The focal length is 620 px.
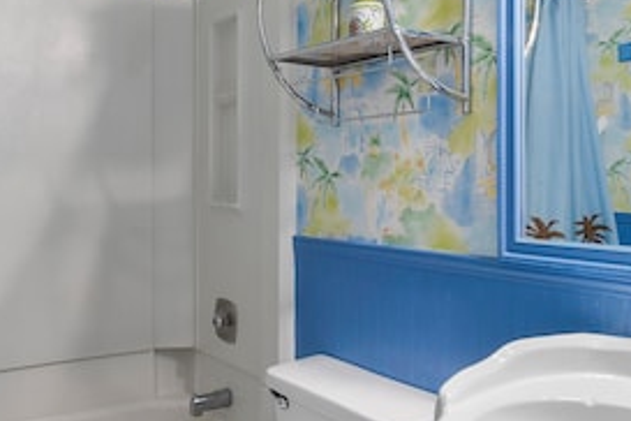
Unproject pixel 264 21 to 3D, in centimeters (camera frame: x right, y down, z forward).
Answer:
(-15, -54, 174)

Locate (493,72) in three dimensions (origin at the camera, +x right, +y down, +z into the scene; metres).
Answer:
(0.35, -0.27, 1.24)

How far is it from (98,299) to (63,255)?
19 cm

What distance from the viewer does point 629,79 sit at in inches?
43.7

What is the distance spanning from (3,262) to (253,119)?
91 centimetres

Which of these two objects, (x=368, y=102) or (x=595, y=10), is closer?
(x=595, y=10)

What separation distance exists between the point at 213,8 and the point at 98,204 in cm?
77

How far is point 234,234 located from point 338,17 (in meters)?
0.73

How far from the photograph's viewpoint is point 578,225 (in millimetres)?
1146

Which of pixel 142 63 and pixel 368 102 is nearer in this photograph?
pixel 368 102

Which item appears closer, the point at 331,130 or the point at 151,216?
the point at 331,130

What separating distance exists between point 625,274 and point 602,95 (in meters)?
0.33

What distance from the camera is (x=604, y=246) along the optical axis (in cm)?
110

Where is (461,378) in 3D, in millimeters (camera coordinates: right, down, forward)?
(220, 257, 963)

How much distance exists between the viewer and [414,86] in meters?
1.40

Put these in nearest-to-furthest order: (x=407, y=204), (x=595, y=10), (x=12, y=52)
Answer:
1. (x=595, y=10)
2. (x=407, y=204)
3. (x=12, y=52)

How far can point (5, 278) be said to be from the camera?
1.89m

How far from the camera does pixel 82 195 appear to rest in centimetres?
204

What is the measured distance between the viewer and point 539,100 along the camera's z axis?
1.20 meters

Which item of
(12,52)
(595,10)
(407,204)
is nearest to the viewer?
(595,10)

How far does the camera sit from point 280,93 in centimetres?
169

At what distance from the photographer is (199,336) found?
2.11m

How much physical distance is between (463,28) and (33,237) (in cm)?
147
